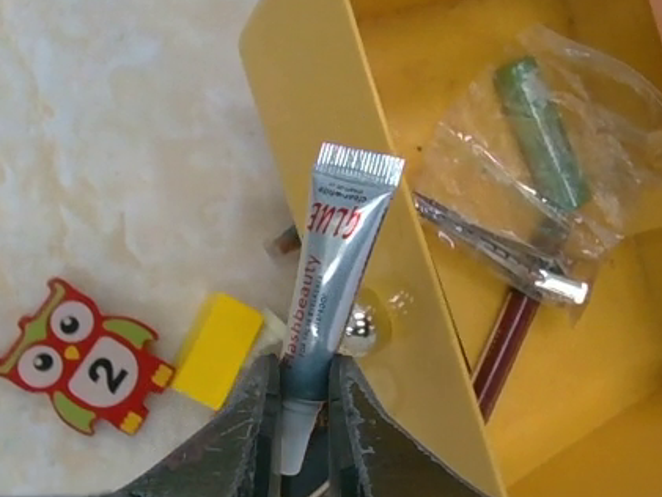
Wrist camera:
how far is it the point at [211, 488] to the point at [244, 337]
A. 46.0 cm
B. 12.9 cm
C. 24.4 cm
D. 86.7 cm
C
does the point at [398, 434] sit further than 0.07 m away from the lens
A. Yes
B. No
A
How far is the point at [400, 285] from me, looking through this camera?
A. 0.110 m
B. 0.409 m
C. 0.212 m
C
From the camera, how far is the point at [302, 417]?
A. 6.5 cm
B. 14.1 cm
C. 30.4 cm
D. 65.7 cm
B
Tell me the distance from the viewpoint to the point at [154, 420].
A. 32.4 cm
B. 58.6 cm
A
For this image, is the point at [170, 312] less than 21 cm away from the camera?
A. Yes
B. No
B
